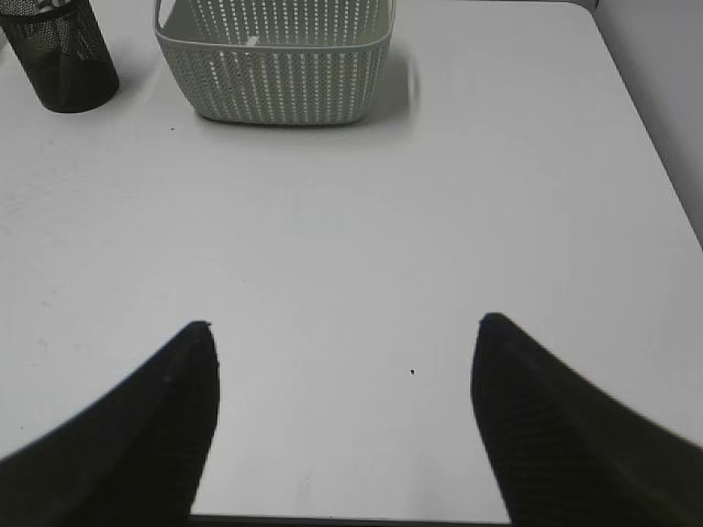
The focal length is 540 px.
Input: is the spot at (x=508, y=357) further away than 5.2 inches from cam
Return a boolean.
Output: False
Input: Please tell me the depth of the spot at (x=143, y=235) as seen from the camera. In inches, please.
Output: 17.0 inches.
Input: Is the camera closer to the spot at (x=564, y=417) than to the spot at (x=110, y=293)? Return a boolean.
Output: True
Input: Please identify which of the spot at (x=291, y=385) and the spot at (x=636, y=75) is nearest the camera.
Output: The spot at (x=291, y=385).
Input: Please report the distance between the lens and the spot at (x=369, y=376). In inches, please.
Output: 14.1 inches.
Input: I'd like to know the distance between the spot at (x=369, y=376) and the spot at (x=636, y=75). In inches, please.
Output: 17.6 inches.
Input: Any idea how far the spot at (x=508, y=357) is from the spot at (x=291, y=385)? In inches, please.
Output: 10.8 inches.
